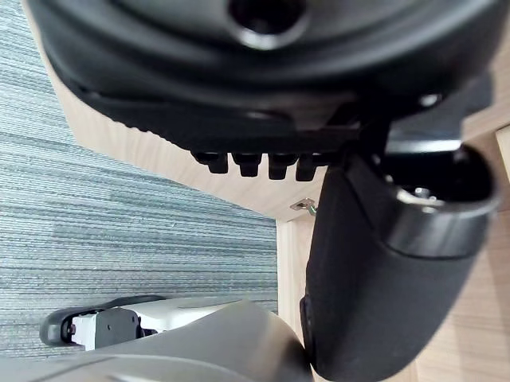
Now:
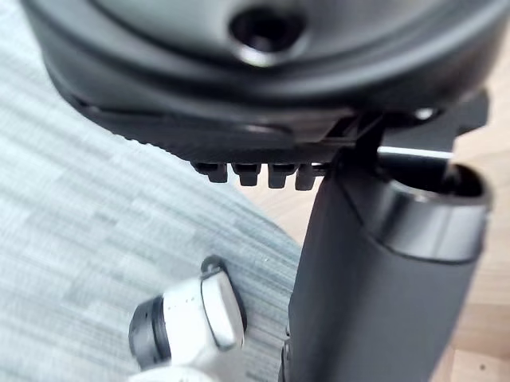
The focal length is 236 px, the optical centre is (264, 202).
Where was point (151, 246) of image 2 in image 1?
[15, 284]
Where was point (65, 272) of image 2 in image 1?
out of view
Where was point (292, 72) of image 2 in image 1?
moved
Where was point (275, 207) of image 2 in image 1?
[167, 174]
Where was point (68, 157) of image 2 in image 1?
out of view
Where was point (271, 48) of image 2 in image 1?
moved
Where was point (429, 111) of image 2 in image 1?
moved
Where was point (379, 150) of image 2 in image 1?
moved
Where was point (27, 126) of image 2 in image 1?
out of view
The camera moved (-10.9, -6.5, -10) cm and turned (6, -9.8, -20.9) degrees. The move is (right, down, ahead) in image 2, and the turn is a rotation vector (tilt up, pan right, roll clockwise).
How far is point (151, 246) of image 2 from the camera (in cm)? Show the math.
Match in image 1: (15, 284)
Lens distortion: too large to triangulate
Depth by eye ≈ 53.2 cm
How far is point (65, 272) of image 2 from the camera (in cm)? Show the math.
Match in image 1: out of view, so can't triangulate
Depth by eye ≈ 46.8 cm
